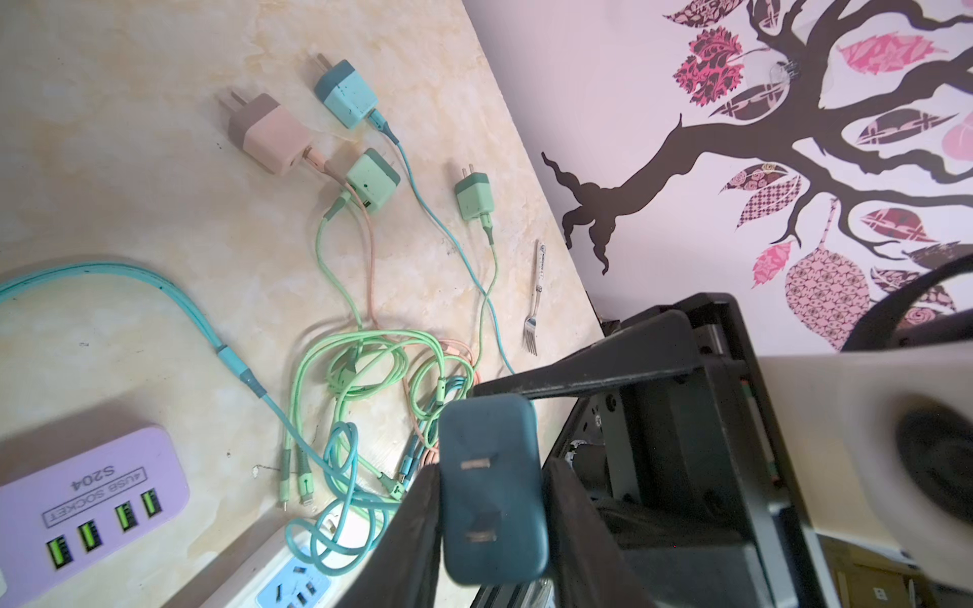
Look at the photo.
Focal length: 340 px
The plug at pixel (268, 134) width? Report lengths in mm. Just about 45 mm.
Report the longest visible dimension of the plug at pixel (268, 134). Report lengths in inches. Estimated 2.9 in.
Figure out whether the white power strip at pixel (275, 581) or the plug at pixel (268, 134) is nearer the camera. The white power strip, by the look of it.
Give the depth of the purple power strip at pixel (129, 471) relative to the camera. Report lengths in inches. Roughly 7.0 in.
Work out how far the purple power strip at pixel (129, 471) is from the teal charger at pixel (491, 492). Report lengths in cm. It comes to 21.4 cm.
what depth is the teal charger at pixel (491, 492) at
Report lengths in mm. The depth is 85 mm.
